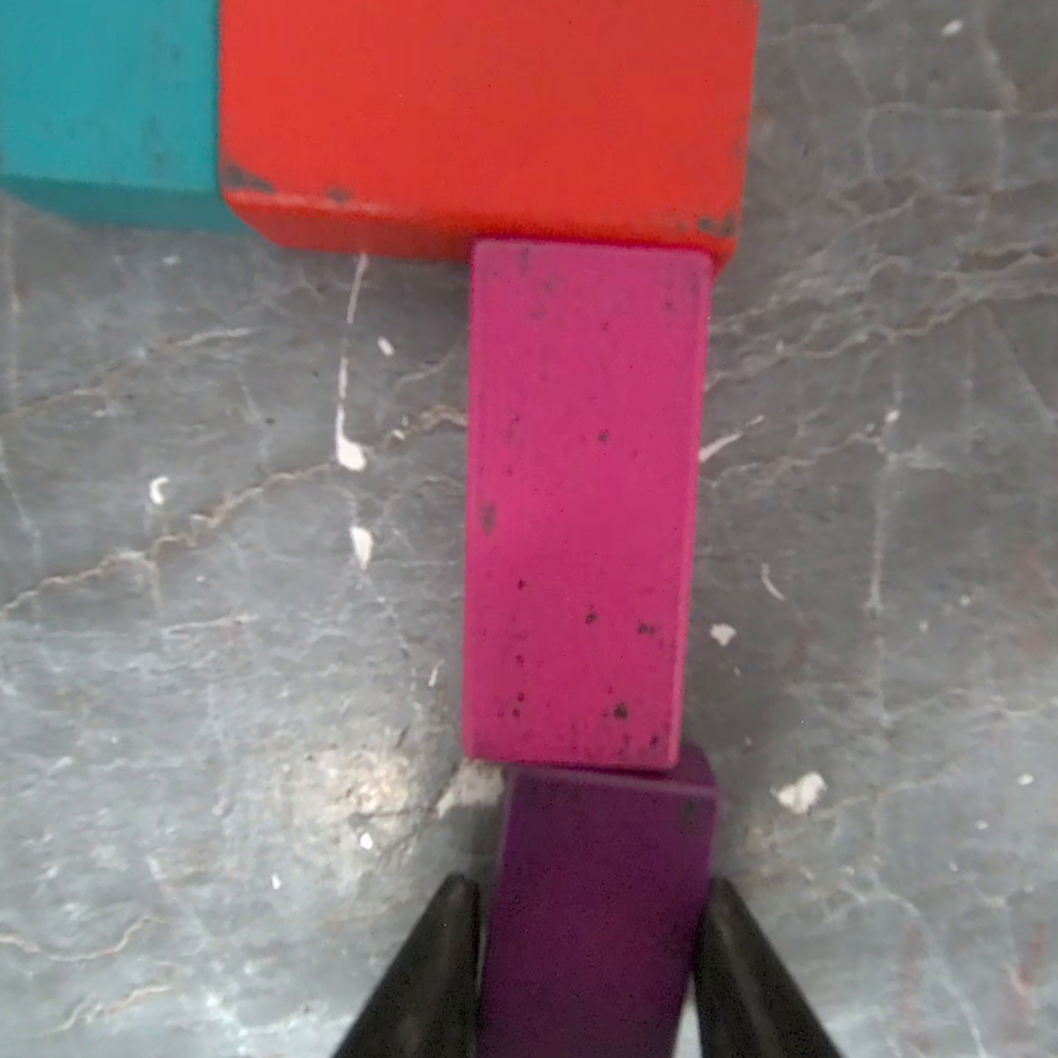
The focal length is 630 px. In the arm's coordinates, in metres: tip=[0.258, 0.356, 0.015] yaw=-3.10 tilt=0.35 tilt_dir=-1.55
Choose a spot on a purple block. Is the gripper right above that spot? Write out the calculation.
Purple block: pixel (595, 934)
Where the gripper would land: (598, 903)
Error right in the image ≈ 0.000 m
Error up in the image ≈ 0.005 m (measured in the arm's xy plane; from this camera angle, the point appears below the landing spot)
Image right, in the arm's axes = (cos(yaw), sin(yaw)) = (cos(-3.10), sin(-3.10)) = (-0.999, -0.042)
Image up, in the arm's axes = (-sin(yaw), cos(yaw)) = (0.042, -0.999)
Move = error right * image right + error up * image up = 0.000 * (-0.999, -0.042) + 0.005 * (0.042, -0.999) = (0.000, -0.005) m
Goal = tip + move = (0.258, 0.356) + (0.000, -0.005) = (0.258, 0.351) m
Distance to move = sqrt(0.000^2 + (-0.005)^2) = 0.005 m
Lined up (within 0.02 m)? 0.005 < 0.02, so yes
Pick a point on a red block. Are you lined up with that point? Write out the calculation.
Red block: pixel (488, 113)
Where the gripper would land: (598, 903)
Error right in the image ≈ -0.012 m
Error up in the image ≈ 0.098 m
Image right, in the arm's axes = (cos(yaw), sin(yaw)) = (cos(-3.10), sin(-3.10)) = (-0.999, -0.042)
Image up, in the arm's axes = (-sin(yaw), cos(yaw)) = (0.042, -0.999)
Move = error right * image right + error up * image up = -0.012 * (-0.999, -0.042) + 0.098 * (0.042, -0.999) = (0.016, -0.097) m
Goal = tip + move = (0.258, 0.356) + (0.016, -0.097) = (0.274, 0.259) m
Distance to move = sqrt(0.016^2 + (-0.097)^2) = 0.098 m
Lined up (within 0.02 m)? 0.098 >= 0.02, so no
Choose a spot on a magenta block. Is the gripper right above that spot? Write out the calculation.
Magenta block: pixel (583, 500)
Where the gripper would land: (598, 903)
Error right in the image ≈ -0.002 m
Error up in the image ≈ 0.058 m
Image right, in the arm's axes = (cos(yaw), sin(yaw)) = (cos(-3.10), sin(-3.10)) = (-0.999, -0.042)
Image up, in the arm's axes = (-sin(yaw), cos(yaw)) = (0.042, -0.999)
Move = error right * image right + error up * image up = -0.002 * (-0.999, -0.042) + 0.058 * (0.042, -0.999) = (0.004, -0.058) m
Goal = tip + move = (0.258, 0.356) + (0.004, -0.058) = (0.262, 0.298) m
Distance to move = sqrt(0.004^2 + (-0.058)^2) = 0.058 m
Lined up (within 0.02 m)? 0.058 >= 0.02, so no
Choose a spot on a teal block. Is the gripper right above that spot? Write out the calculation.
Teal block: pixel (90, 92)
Where the gripper would land: (598, 903)
Error right in the image ≈ -0.056 m
Error up in the image ≈ 0.099 m
Image right, in the arm's axes = (cos(yaw), sin(yaw)) = (cos(-3.10), sin(-3.10)) = (-0.999, -0.042)
Image up, in the arm's axes = (-sin(yaw), cos(yaw)) = (0.042, -0.999)
Move = error right * image right + error up * image up = -0.056 * (-0.999, -0.042) + 0.099 * (0.042, -0.999) = (0.060, -0.097) m
Goal = tip + move = (0.258, 0.356) + (0.060, -0.097) = (0.318, 0.259) m
Distance to move = sqrt(0.060^2 + (-0.097)^2) = 0.114 m
Lined up (within 0.02 m)? 0.114 >= 0.02, so no
